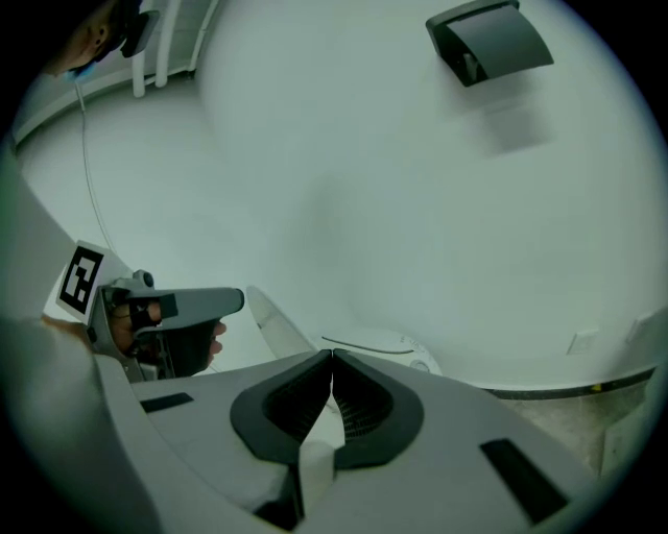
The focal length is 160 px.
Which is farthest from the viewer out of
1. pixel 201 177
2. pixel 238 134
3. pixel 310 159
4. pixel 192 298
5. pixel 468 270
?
pixel 201 177

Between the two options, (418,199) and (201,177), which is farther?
(201,177)

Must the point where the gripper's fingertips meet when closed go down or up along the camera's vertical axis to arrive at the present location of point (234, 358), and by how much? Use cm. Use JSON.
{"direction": "down", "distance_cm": 44.7}

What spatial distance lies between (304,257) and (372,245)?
1.254 ft

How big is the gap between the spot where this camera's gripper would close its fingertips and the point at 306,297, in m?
0.779

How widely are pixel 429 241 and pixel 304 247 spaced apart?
1.704ft

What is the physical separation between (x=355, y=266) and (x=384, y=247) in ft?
0.481

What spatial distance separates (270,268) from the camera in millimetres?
953

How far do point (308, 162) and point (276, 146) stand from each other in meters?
0.184

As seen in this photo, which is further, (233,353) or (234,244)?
(234,244)

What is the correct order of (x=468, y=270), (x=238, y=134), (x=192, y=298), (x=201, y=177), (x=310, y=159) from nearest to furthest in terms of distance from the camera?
(x=192, y=298) → (x=468, y=270) → (x=310, y=159) → (x=238, y=134) → (x=201, y=177)

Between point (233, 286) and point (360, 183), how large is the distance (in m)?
0.815

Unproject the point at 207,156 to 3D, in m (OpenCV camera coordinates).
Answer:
(-0.828, -0.709, 0.733)

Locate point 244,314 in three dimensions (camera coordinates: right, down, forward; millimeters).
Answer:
(-498, 270, 785)

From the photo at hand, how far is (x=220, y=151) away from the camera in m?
0.772

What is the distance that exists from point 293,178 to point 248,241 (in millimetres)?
541

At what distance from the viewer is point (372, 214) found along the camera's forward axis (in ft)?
1.372

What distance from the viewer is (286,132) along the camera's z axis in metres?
0.432

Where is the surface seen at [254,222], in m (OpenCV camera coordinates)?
(-0.505, -0.271, 0.908)

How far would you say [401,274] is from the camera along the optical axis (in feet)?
1.497

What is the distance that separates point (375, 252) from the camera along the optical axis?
1.577ft

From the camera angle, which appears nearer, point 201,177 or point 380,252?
point 380,252

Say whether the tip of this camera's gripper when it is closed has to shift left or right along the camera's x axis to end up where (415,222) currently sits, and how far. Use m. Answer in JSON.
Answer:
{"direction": "right", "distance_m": 0.205}

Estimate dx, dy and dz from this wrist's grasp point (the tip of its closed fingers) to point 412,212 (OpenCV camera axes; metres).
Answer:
(0.195, -0.182, 0.239)

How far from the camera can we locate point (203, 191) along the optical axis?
0.718 m

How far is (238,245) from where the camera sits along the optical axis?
83.5 centimetres

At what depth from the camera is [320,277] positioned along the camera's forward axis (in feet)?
2.421
